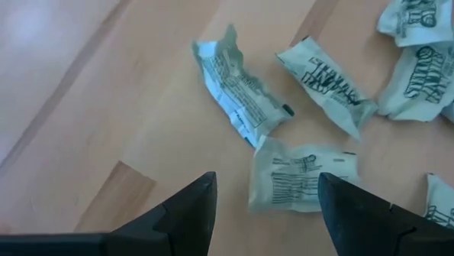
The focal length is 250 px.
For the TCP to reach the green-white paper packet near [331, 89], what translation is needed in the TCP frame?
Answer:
31 mm to the right, then 38 mm up, then 23 mm forward
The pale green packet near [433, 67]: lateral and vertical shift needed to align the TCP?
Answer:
83 mm to the right, then 48 mm up
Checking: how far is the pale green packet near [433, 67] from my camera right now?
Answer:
122 mm
